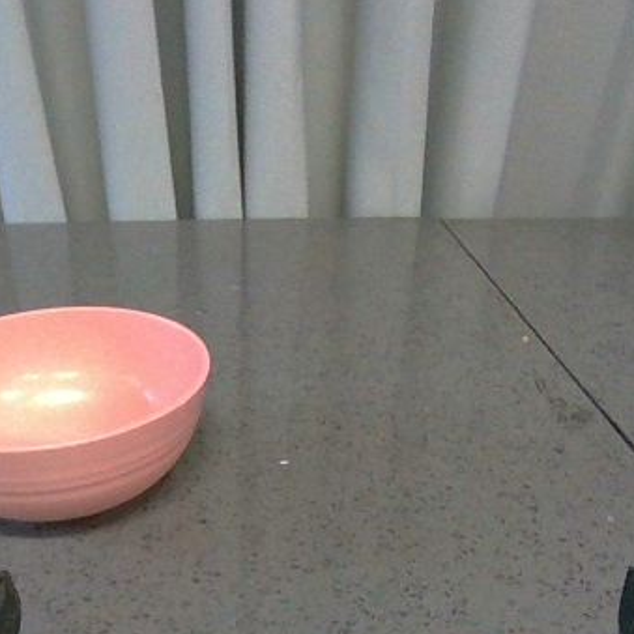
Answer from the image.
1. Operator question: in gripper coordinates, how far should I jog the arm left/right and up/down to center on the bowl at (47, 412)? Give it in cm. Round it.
left 10 cm, down 12 cm
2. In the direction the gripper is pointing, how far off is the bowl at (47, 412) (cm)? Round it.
approximately 25 cm
